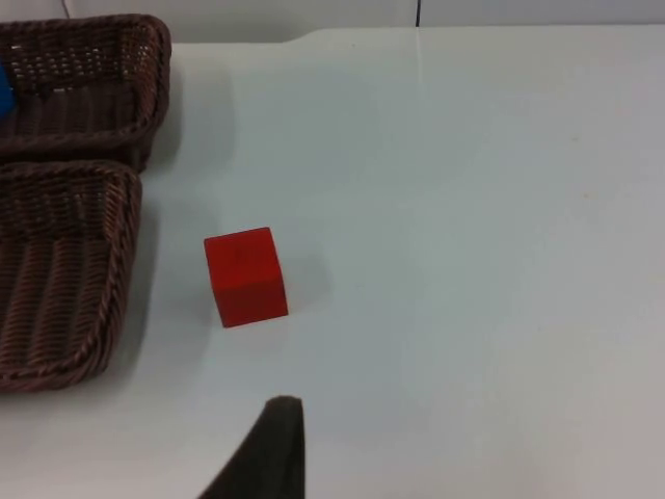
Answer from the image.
[INFO] width across the red cube @ [244, 277]: 4.9 cm
